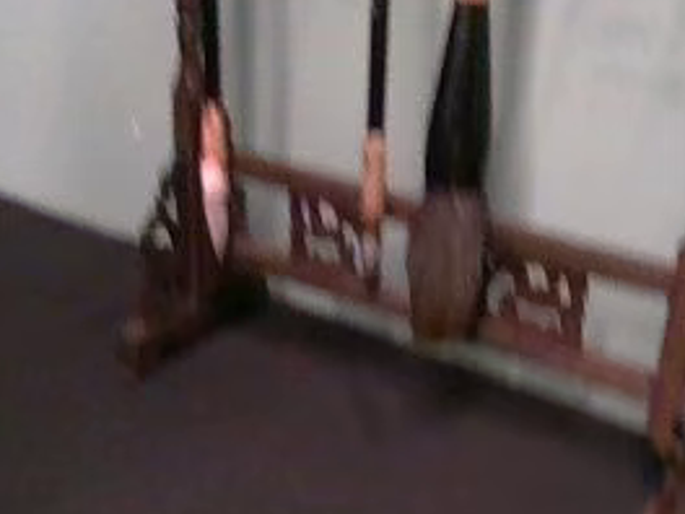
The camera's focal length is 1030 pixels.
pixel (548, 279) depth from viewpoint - 40.4 centimeters
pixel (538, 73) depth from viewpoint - 43.2 centimeters
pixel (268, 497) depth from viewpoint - 41.7 centimeters
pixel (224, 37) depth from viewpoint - 53.3 centimeters
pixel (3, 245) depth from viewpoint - 62.2 centimeters
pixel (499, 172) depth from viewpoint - 45.9 centimeters
